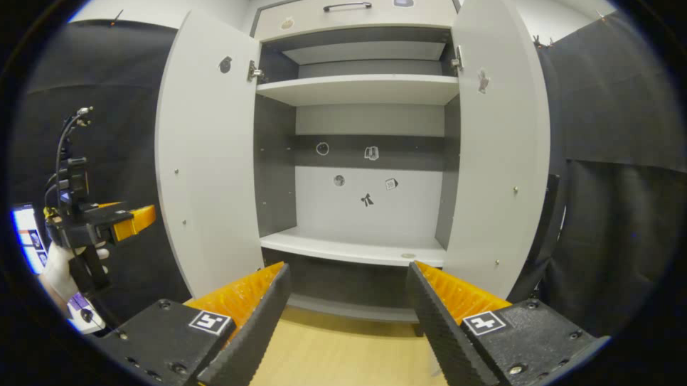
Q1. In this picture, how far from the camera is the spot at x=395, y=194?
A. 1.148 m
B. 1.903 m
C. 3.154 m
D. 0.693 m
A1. D

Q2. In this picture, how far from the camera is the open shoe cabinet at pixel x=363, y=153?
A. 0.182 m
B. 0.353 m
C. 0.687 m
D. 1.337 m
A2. C

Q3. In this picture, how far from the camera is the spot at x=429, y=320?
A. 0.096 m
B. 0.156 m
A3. A

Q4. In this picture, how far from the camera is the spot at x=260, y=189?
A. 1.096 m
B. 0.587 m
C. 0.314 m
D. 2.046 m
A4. B

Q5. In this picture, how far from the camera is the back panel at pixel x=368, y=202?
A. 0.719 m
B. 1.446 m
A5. A

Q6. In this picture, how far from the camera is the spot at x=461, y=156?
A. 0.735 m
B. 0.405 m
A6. B

